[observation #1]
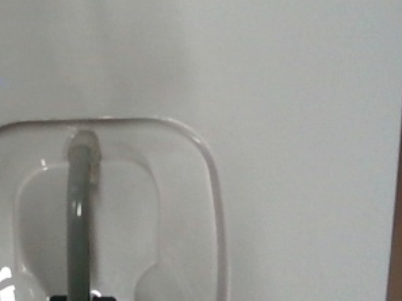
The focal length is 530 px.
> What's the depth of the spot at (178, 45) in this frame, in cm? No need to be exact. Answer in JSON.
{"estimate_cm": 17}
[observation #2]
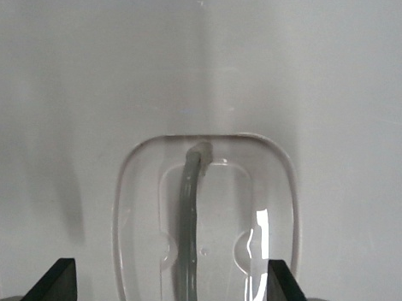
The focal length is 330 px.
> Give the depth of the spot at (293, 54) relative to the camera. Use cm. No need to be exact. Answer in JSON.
{"estimate_cm": 16}
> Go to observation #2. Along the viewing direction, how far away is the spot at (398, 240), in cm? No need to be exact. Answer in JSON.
{"estimate_cm": 18}
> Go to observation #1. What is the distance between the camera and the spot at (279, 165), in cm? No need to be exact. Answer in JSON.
{"estimate_cm": 18}
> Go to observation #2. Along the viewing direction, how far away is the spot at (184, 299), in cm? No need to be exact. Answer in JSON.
{"estimate_cm": 18}
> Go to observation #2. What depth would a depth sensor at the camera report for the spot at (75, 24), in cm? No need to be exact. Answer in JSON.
{"estimate_cm": 16}
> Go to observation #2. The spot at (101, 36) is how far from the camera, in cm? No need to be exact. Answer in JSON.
{"estimate_cm": 16}
